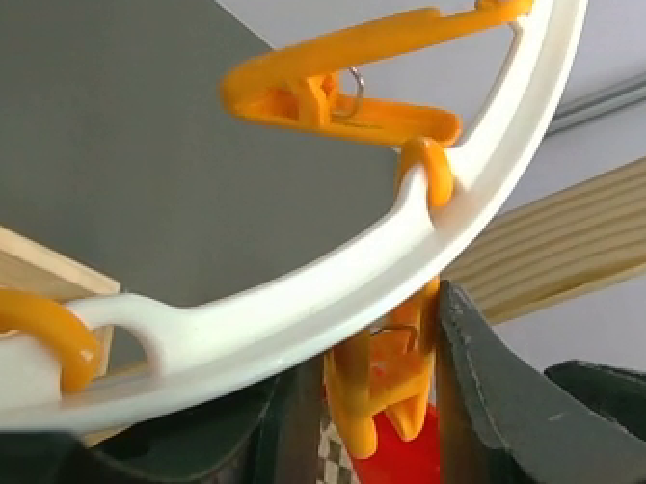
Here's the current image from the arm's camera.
1. What is the current distance between the fingertips and the orange peg at x=373, y=400? Measure in centimeters. Use a full sentence.
The orange peg at x=373, y=400 sits 1.9 cm from the gripper's fingertips.
